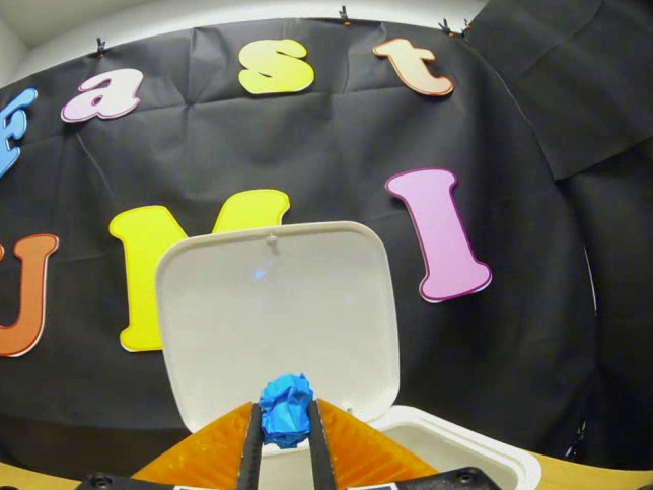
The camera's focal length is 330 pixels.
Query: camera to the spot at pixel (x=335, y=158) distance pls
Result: 68.4 cm.
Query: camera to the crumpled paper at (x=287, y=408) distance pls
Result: 12.5 cm.
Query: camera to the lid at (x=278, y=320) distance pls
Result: 22.2 cm.
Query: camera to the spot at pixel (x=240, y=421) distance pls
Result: 11.0 cm.
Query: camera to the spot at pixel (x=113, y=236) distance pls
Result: 49.5 cm.
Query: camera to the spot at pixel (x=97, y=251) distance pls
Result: 47.8 cm.
